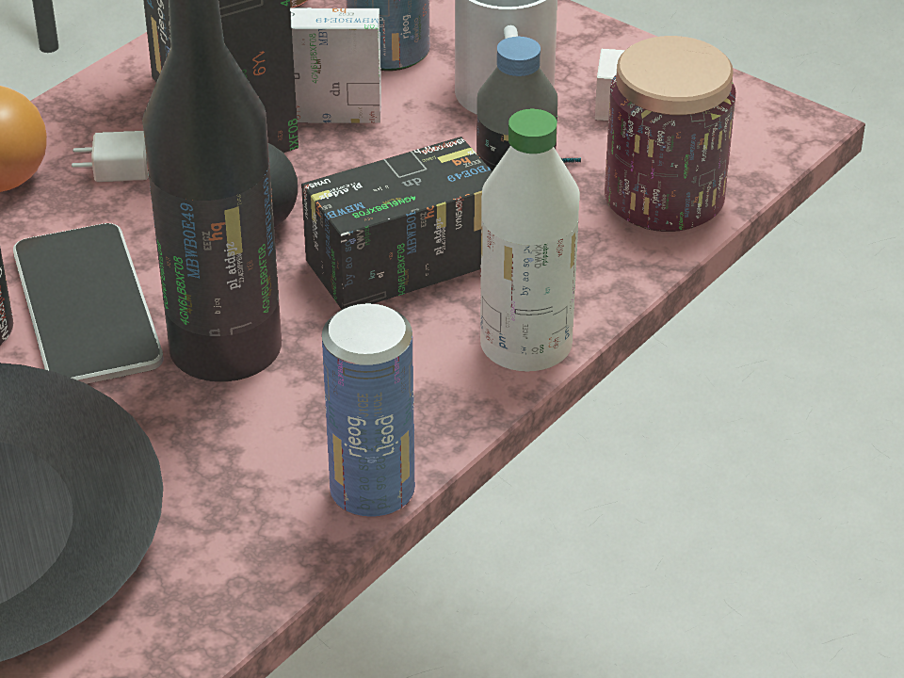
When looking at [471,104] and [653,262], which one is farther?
[471,104]

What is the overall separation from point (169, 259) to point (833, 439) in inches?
49.25

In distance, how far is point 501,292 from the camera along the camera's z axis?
1.367 meters

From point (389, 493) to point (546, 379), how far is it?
165 mm

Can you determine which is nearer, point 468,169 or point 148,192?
point 468,169

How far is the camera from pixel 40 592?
1244mm

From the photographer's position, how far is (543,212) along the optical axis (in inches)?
52.04

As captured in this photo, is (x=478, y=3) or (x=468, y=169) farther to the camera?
(x=478, y=3)

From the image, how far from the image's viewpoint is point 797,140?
5.259ft

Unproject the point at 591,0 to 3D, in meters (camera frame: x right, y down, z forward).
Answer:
(0.207, -0.502, 3.132)

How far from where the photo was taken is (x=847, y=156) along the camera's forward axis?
1.624 m

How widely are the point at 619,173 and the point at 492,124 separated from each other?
10.0 cm

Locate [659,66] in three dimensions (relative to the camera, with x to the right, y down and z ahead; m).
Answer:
(0.145, -0.190, 1.470)

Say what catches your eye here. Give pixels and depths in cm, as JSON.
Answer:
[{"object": "bottle", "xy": [528, 250], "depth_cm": 133.7}, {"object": "charger", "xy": [116, 156], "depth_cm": 154.8}]

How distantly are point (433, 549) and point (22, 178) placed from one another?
2.887 ft

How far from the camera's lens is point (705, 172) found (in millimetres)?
1484

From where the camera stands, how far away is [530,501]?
7.686 ft

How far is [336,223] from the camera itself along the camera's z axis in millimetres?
1413
